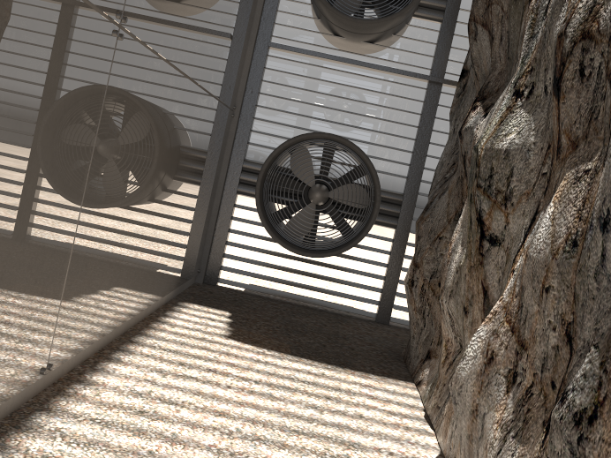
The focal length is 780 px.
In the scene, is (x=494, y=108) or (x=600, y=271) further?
(x=494, y=108)

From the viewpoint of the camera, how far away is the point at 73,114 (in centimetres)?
465

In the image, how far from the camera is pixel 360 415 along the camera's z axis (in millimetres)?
6527

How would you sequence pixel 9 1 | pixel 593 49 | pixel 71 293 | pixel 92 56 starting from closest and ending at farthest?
1. pixel 9 1
2. pixel 593 49
3. pixel 92 56
4. pixel 71 293

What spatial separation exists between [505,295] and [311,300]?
6600mm

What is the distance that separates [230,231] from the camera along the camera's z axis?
37.1ft

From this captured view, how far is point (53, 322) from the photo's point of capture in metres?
5.19

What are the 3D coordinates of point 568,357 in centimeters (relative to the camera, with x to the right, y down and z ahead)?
(131, 64, 396)

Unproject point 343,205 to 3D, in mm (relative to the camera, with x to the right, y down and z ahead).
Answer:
(545, -349, 11388)

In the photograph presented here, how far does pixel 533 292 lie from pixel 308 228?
6285 mm

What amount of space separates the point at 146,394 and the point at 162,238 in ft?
8.63

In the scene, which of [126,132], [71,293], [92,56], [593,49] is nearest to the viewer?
[593,49]

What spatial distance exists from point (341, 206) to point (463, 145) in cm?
382

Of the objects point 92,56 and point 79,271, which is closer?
point 92,56

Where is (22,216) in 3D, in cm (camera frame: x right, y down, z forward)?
(-154, -7, 423)

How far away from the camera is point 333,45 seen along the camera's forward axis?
37.1 ft

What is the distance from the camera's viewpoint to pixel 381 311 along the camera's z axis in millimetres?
11378

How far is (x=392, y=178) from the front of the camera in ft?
37.4

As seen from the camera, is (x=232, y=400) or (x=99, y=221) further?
(x=232, y=400)

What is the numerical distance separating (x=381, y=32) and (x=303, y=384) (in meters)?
5.44

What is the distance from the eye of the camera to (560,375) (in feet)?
13.2

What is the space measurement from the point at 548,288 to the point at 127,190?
3502mm

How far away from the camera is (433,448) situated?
19.9ft
